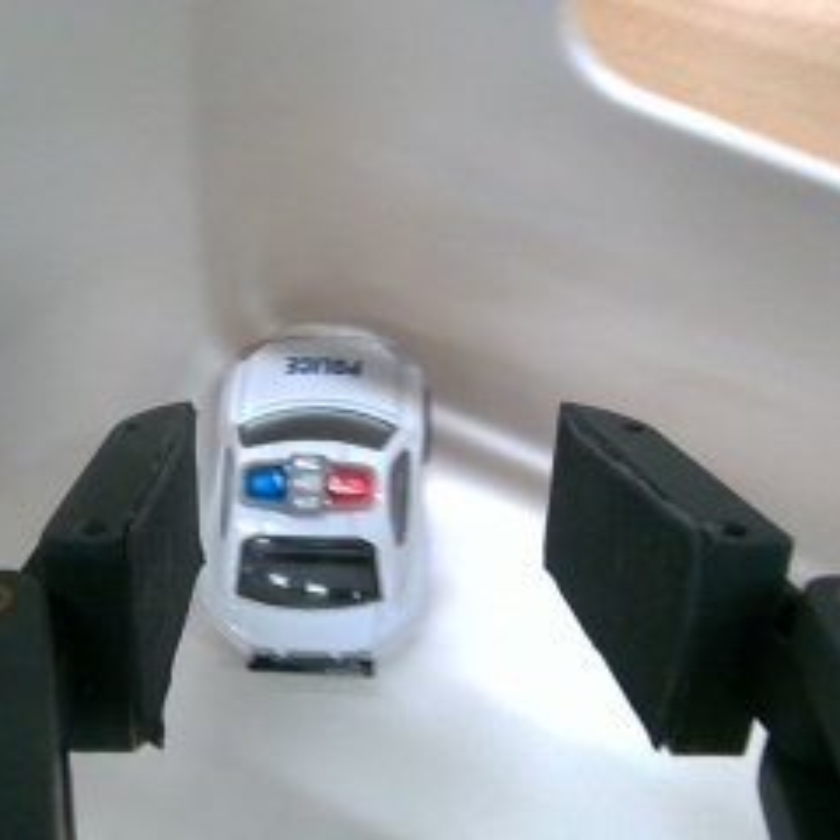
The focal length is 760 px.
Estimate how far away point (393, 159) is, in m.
0.108
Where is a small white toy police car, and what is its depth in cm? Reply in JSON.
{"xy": [313, 575], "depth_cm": 12.2}
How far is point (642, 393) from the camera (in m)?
0.129
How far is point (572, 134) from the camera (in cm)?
9.1
